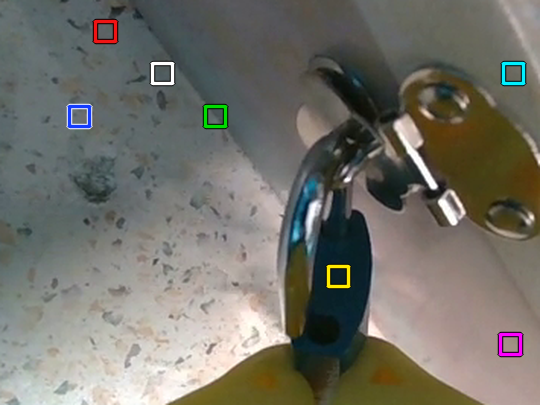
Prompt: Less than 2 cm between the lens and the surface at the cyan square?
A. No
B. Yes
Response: A

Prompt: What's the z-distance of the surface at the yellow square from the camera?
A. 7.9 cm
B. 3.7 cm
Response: A

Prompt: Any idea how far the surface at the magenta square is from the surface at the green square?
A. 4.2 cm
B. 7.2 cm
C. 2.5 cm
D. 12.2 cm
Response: B

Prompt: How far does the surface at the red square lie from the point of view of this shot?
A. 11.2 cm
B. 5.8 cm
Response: A

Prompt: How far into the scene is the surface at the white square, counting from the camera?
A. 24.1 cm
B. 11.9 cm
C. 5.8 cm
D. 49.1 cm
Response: B

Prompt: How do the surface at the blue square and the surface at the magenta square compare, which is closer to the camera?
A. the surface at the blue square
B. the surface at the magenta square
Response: B

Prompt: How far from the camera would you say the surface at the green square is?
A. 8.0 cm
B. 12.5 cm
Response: B

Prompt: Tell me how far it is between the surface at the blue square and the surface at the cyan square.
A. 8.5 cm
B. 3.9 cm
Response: A

